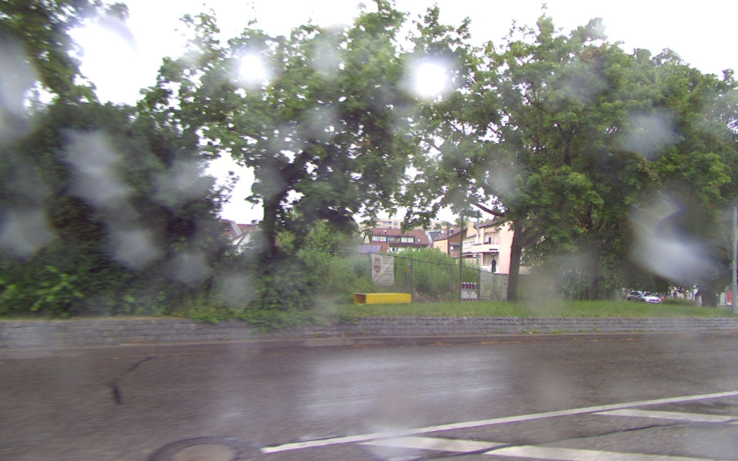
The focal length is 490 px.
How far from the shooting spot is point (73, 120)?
25.5ft

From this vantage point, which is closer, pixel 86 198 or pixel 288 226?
pixel 86 198

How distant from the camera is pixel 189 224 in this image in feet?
28.2

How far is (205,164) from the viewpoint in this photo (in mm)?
8864

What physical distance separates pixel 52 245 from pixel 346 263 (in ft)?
44.6

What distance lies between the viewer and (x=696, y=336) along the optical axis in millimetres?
11646

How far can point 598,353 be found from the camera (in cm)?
851

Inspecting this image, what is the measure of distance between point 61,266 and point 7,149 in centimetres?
182

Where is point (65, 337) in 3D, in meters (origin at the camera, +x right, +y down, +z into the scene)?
(-4.38, 1.47, 6.76)

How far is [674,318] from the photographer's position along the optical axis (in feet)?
43.4

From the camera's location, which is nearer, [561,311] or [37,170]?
[37,170]

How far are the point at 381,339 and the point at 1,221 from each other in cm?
638

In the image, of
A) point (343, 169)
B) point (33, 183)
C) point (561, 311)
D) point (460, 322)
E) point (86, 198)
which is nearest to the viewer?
point (33, 183)

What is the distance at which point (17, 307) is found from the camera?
733cm

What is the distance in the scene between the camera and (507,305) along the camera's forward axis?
38.2 ft

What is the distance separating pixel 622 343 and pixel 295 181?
703 cm

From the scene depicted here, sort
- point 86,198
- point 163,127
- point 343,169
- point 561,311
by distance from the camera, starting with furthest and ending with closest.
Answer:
point 561,311 > point 343,169 > point 163,127 > point 86,198

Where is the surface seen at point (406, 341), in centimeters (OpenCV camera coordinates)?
(68, 194, 884)

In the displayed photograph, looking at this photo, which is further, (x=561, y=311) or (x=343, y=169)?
(x=561, y=311)

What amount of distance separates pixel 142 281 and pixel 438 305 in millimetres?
6132

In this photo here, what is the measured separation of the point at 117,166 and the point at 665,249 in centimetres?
2273

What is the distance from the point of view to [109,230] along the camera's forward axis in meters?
7.79

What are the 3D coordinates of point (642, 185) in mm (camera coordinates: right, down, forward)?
(8436, -1313, 15782)
